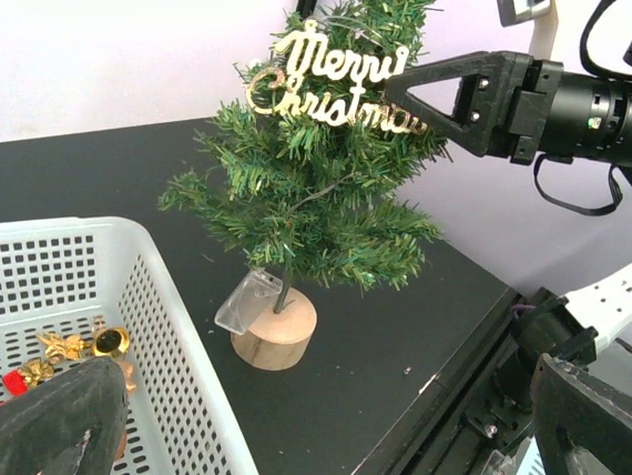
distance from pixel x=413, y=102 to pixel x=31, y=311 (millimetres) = 431
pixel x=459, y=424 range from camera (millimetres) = 522
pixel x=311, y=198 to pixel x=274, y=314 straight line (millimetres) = 192
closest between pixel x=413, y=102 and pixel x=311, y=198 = pixel x=413, y=102
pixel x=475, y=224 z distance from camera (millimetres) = 866
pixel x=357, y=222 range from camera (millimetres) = 392
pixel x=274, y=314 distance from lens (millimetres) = 491
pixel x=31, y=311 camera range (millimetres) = 458
